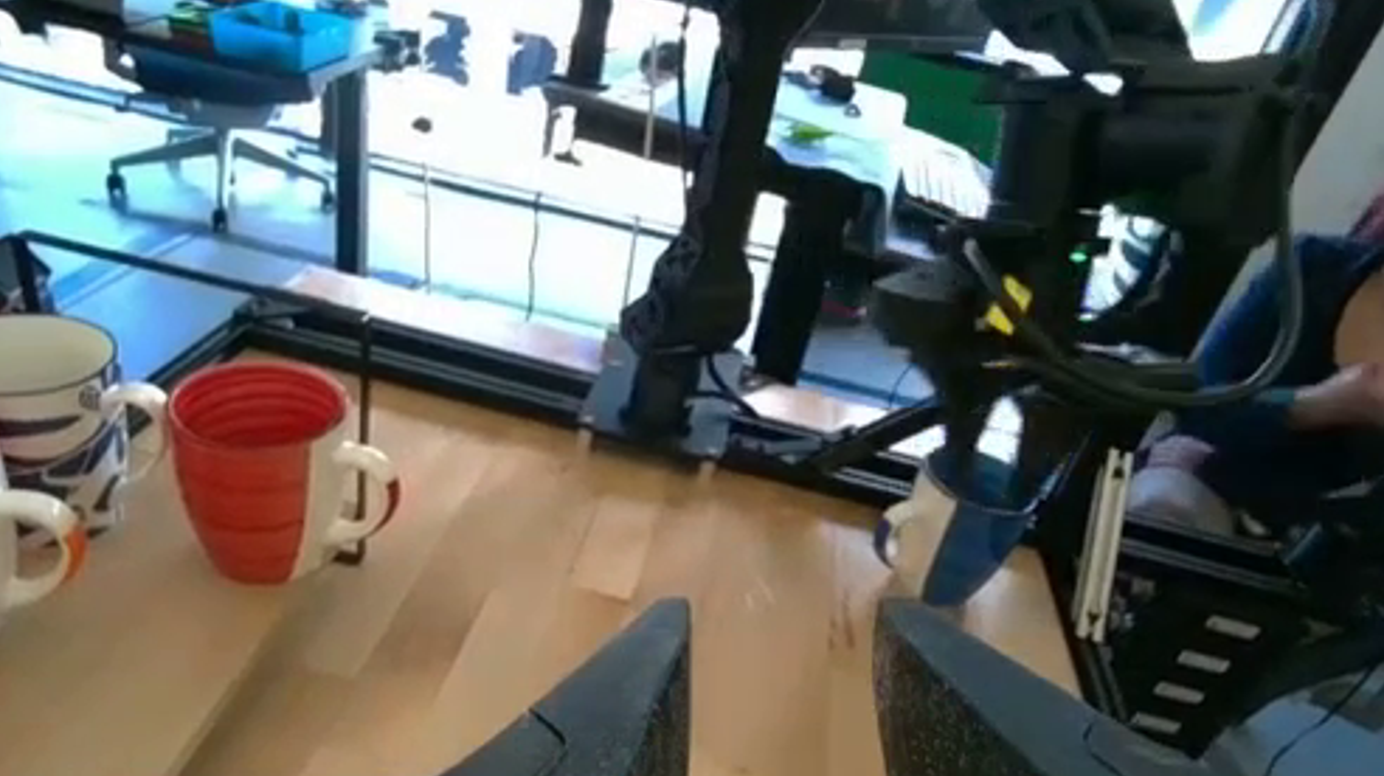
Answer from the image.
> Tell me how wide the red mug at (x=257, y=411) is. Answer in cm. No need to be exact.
10 cm wide.
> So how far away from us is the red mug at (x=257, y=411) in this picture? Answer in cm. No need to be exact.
I'd say 50 cm.
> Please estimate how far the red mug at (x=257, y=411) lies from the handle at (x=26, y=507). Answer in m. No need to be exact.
Looks like 0.12 m.
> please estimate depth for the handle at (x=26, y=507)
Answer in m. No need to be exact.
0.40 m, roughly.
